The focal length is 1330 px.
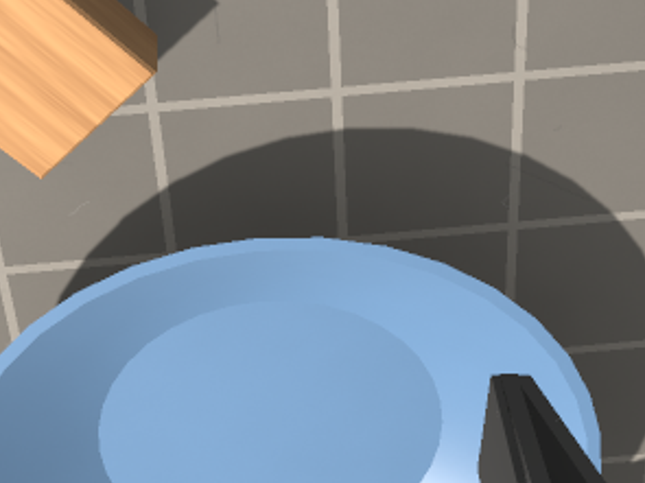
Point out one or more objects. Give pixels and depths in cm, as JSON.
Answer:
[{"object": "block", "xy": [5, 31], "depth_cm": 23.0}, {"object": "plate", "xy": [250, 470], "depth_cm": 31.5}]

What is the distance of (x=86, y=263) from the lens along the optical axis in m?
0.281

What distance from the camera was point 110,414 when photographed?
0.301 meters

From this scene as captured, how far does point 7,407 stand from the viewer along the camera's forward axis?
277 mm

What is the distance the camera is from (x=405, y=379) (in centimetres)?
30.3
